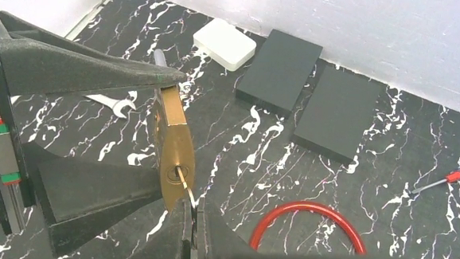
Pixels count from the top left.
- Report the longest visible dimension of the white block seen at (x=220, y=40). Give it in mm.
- 111 millimetres
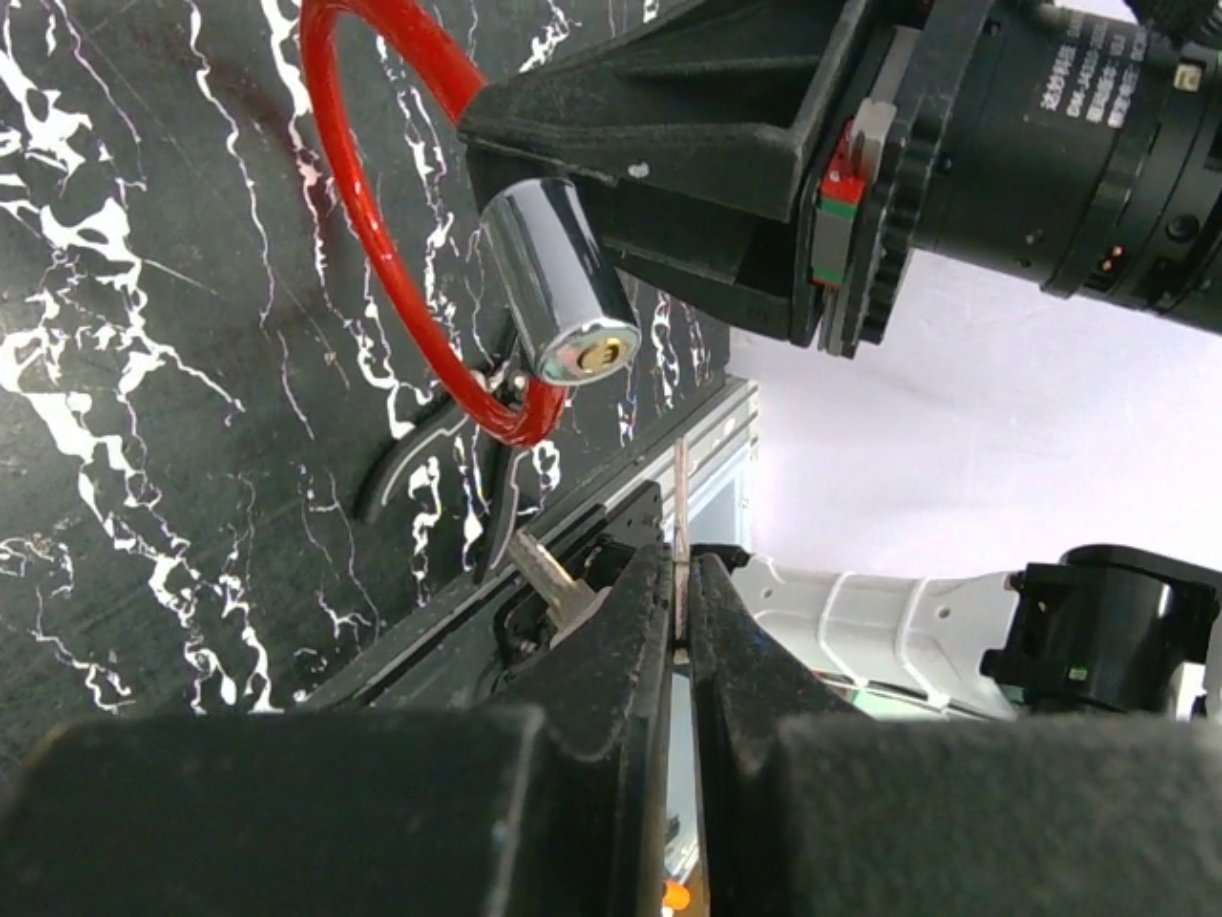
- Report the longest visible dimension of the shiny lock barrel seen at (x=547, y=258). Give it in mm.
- 46 millimetres
